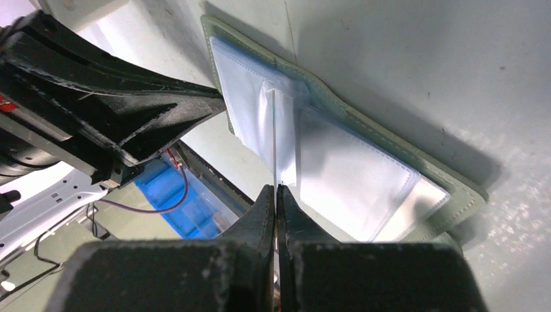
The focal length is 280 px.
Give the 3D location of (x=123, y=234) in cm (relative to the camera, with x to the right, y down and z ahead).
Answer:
(-55.8, 27.9, 100.5)

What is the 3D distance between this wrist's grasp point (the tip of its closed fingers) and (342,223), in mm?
51

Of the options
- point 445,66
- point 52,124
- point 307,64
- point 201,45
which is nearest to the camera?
point 445,66

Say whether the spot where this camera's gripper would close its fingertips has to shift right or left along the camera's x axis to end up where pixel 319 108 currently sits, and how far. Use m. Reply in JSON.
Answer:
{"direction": "right", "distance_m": 0.019}

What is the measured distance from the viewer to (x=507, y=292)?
0.121 meters

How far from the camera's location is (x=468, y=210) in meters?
0.099

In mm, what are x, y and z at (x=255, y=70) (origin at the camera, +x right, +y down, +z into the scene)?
(-11, -43, 139)

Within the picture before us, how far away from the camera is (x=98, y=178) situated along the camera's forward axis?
192 mm

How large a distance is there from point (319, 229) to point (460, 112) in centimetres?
5.6

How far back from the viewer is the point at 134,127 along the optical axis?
0.195m

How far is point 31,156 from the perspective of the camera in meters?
0.183

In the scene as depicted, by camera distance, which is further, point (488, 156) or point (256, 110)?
point (256, 110)

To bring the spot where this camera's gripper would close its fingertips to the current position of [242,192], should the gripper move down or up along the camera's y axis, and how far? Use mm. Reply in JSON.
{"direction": "down", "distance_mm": 32}

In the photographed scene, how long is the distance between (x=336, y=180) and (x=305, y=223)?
0.195 feet

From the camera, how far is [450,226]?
0.360 ft

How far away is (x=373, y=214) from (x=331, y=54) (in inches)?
3.18

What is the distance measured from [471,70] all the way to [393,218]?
76 mm

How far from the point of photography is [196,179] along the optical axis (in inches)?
23.82

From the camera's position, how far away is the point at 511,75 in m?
0.069

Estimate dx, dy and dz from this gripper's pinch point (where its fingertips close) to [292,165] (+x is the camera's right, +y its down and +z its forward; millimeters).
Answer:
(9, -12, 16)

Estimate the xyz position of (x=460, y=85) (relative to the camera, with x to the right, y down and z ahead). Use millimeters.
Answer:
(53, -21, 80)

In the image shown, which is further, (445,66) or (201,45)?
(201,45)

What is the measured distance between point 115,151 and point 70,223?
2.897ft

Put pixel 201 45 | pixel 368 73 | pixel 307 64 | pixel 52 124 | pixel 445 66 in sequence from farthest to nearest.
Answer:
pixel 201 45
pixel 52 124
pixel 307 64
pixel 368 73
pixel 445 66

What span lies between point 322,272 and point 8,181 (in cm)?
26.5

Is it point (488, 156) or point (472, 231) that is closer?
point (488, 156)

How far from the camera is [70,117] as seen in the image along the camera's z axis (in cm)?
16.7
